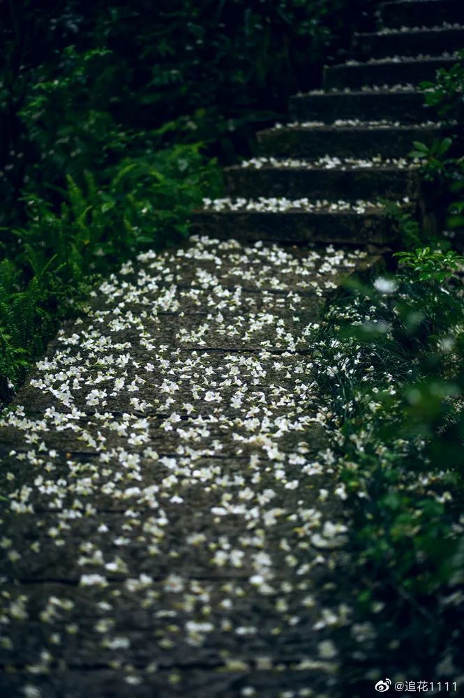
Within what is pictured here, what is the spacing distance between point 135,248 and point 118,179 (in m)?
0.57

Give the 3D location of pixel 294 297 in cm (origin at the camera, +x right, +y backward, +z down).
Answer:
(36, -391, -30)

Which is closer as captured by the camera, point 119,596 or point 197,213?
point 119,596

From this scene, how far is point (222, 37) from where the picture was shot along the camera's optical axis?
5184 mm

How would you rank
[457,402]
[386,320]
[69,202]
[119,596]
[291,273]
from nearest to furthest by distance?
1. [119,596]
2. [457,402]
3. [386,320]
4. [291,273]
5. [69,202]

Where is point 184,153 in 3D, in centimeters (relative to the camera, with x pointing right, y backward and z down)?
(-36, -509, -147)

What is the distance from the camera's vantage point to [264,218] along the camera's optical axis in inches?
182

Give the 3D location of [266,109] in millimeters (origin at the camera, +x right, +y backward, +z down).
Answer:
(278, -5508, -1940)

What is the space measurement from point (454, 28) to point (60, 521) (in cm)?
522

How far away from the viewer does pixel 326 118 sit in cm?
546

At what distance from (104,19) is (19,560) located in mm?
4420

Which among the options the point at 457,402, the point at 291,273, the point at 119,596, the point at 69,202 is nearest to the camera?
the point at 119,596

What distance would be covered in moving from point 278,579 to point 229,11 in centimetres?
458

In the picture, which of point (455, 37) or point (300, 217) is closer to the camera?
point (300, 217)

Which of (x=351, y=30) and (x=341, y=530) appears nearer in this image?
(x=341, y=530)

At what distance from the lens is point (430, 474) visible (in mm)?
2430

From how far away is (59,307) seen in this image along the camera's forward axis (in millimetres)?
3850

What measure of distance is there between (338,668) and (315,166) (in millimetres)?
3775

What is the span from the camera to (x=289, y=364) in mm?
3320

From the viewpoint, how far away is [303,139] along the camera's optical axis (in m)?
5.16

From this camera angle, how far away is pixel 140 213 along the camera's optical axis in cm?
458

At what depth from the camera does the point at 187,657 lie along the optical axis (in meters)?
1.87

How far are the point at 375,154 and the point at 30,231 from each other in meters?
2.53
